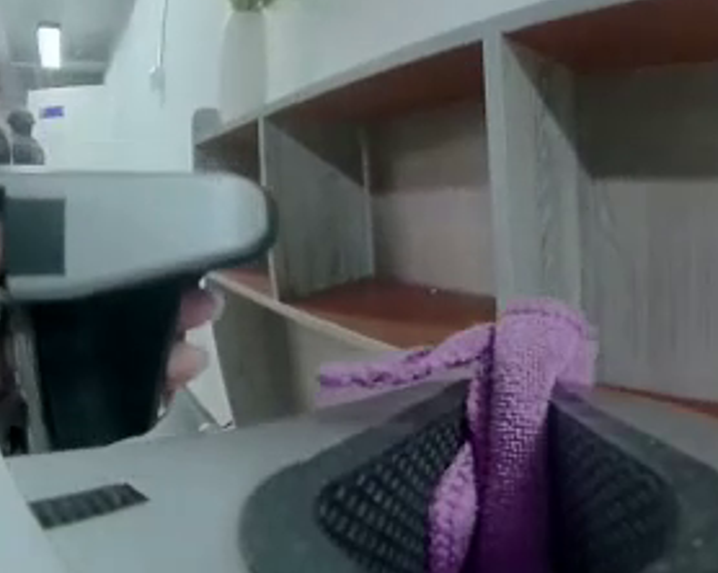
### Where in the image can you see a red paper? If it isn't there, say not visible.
not visible

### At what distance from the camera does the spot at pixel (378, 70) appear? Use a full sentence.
The camera is separated from the spot at pixel (378, 70) by 25.0 centimetres.

